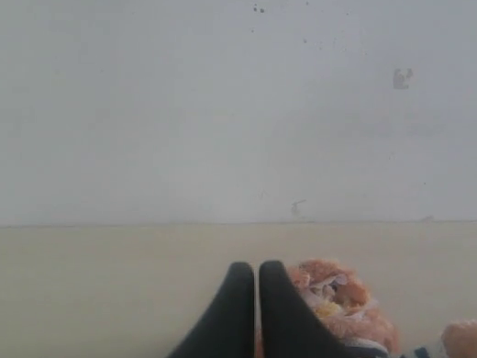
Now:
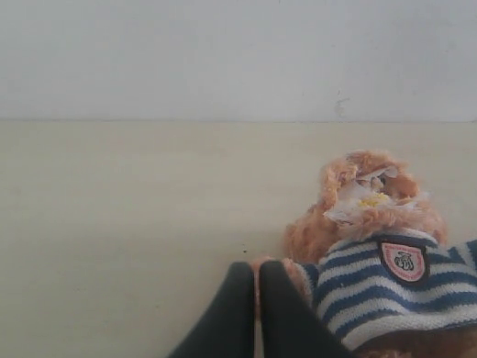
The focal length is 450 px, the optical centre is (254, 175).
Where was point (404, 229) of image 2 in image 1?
[355, 340]
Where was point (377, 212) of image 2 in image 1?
[328, 324]
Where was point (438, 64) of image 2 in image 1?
[382, 169]
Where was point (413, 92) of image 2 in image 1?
[362, 194]
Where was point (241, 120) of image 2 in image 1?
[202, 222]
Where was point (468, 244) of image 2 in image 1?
[416, 352]
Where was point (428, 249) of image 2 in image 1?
out of view
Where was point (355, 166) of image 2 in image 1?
[308, 275]
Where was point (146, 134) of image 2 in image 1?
[106, 239]
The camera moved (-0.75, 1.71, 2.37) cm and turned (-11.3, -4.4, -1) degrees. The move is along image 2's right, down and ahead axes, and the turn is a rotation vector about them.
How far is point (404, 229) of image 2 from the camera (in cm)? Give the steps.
Same point in image 1: (355, 340)
Lens distortion: small
Corrected for the turn = (355, 340) rotated by (11.3, 4.4, 1) degrees = (384, 249)
Disparity in x = 384 - 404 = -20 px
Pixels from centre = 384 - 254 = 130 px
Depth = (focal length * move right - pixels from centre * move ahead) / disparity = (450 * (-0.75) - 130 * 2.37) / (-20) = (-337.5 - 308.1) / (-20) = -645.6 / (-20) = 32.3 cm
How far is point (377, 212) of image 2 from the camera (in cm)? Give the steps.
Same point in image 1: (328, 324)
Lens distortion: small
Corrected for the turn = (328, 324) rotated by (11.3, 4.4, 1) degrees = (358, 233)
Disparity in y = 233 - 212 = 21 px
Pixels from centre = 233 - 175 = 58 px
Depth = (focal length * move down - pixels from centre * move ahead) / disparity = (450 * 1.71 - 58 * 2.37) / 21 = (769.5 - 137.46) / 21 = 632.04 / 21 = 30.1 cm
